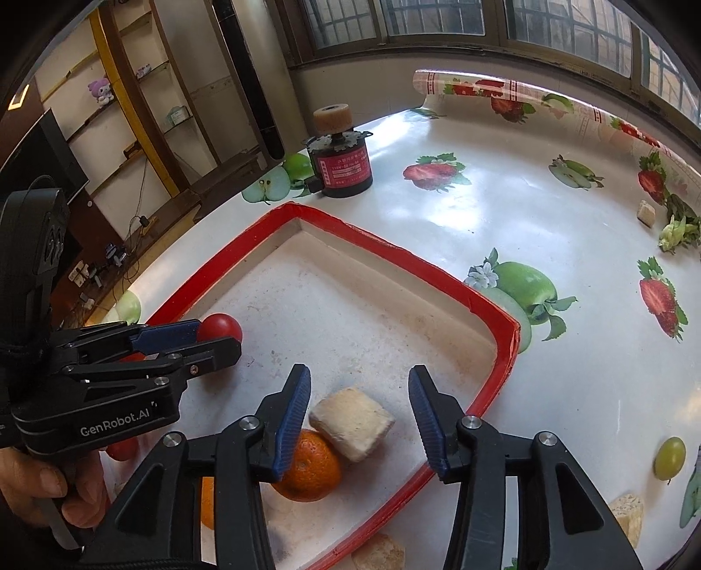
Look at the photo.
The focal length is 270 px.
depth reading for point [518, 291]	15.9 cm
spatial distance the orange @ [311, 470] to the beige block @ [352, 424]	2.7 cm
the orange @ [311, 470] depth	9.6 cm
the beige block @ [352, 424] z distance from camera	10.6 cm
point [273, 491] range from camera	11.5 cm
